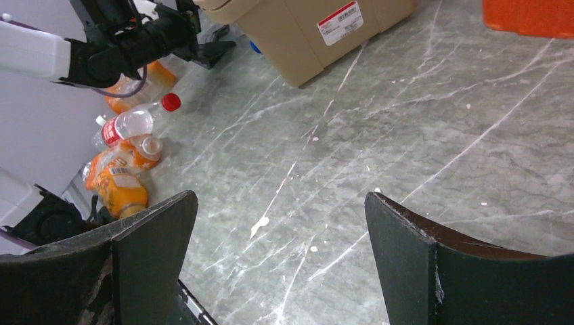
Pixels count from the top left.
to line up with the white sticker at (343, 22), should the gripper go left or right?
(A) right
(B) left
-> (A) right
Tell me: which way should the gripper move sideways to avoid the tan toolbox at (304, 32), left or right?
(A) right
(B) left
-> (B) left
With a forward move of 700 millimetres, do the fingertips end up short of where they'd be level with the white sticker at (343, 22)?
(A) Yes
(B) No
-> (B) No
